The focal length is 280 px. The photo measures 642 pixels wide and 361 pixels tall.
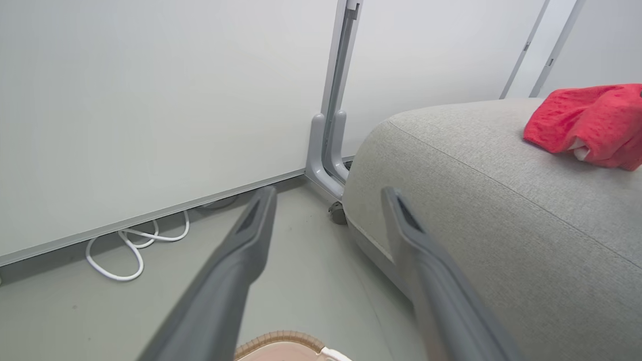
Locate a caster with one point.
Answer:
(339, 214)

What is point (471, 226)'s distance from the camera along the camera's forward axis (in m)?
0.365

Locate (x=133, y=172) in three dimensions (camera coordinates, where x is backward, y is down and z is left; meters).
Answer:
(-0.521, -0.014, 0.339)

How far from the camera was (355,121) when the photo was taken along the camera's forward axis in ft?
2.749

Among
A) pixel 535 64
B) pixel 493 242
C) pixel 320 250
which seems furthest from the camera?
pixel 535 64

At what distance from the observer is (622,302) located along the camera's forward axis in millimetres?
250

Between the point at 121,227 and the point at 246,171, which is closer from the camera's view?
the point at 121,227

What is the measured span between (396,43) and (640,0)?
94.5 centimetres

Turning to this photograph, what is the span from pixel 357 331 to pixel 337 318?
42mm

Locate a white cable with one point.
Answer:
(130, 245)

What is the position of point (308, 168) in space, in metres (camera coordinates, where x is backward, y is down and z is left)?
(-0.807, -0.036, 0.034)

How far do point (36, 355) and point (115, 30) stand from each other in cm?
49.5

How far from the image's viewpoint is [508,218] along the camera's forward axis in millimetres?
333

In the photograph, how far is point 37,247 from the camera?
484mm

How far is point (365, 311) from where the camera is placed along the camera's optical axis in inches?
21.60

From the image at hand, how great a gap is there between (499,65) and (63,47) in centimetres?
137.4

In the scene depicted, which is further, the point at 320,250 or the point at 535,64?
the point at 535,64

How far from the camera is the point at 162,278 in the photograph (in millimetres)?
556

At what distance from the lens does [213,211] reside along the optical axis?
2.389 ft

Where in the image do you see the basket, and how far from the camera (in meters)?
(291, 358), 0.355 meters
